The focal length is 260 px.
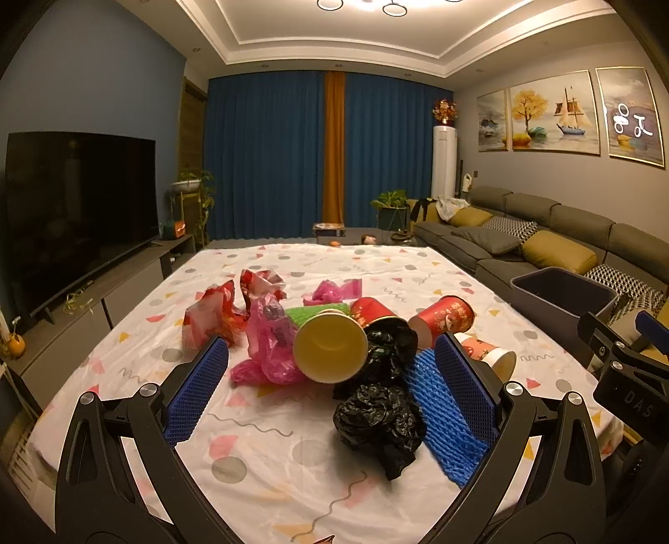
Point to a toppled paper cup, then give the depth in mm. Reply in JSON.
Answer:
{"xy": [330, 350], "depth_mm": 234}

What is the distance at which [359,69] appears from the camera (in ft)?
8.72

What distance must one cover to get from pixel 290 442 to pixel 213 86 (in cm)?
395.7

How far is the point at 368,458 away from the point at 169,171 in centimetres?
272.4

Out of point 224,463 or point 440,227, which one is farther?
point 440,227

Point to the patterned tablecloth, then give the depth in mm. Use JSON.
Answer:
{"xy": [272, 473], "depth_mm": 160}

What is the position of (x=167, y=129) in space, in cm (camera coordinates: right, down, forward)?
(-162.9, -136.4, 187.1)

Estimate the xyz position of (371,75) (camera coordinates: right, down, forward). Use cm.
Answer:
(55.7, -267.2, 280.7)

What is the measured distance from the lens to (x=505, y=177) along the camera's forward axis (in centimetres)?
226.8

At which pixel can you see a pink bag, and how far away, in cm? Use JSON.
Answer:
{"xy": [268, 347], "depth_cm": 24.7}

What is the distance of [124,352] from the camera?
0.885ft

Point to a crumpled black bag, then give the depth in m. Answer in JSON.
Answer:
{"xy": [378, 414], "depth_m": 0.173}

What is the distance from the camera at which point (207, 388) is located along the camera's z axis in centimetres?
8.4

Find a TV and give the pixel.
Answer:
(79,209)

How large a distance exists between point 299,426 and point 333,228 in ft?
6.15

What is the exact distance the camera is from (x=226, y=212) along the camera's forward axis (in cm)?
323.0

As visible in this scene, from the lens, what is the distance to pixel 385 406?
0.18 meters

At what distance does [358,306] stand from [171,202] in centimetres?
239.5

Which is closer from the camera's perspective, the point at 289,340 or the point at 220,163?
the point at 289,340

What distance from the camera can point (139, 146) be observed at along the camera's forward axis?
4.299ft

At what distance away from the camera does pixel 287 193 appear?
325.0 centimetres

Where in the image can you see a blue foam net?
(443, 427)

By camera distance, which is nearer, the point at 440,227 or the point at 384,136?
the point at 440,227
